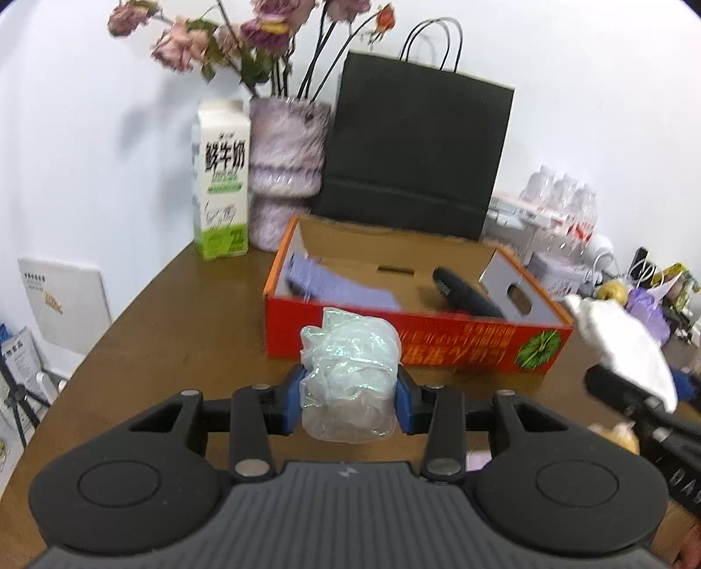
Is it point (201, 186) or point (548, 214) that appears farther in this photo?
point (548, 214)

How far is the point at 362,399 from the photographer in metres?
0.125

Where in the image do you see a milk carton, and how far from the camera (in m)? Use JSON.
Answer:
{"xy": [221, 201], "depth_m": 0.422}

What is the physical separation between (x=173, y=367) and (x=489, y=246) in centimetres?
46.7

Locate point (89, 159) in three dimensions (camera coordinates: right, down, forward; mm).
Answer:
(-579, -299, 514)

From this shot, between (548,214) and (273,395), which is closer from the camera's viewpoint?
(273,395)

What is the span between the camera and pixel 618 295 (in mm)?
464

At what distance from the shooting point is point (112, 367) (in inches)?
9.67

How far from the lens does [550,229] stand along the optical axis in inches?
17.39

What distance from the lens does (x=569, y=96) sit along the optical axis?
446 mm

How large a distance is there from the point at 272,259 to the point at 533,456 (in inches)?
18.27

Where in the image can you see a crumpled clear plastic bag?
[351,372]

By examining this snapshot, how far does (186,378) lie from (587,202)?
739 millimetres

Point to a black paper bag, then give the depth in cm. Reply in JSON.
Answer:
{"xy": [412, 153], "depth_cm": 43.3}

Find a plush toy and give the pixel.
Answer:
(614, 435)

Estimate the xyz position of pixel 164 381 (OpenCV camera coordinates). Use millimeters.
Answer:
(-163, 79, 250)

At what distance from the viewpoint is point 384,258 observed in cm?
49.1

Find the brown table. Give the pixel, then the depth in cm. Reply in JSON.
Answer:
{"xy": [184, 332], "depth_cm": 31.1}

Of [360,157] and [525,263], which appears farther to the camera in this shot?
[525,263]

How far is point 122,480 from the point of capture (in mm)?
45

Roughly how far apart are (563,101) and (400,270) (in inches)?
19.02

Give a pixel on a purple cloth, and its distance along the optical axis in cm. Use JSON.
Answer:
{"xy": [337, 287], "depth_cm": 38.8}

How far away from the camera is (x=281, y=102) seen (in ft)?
1.250
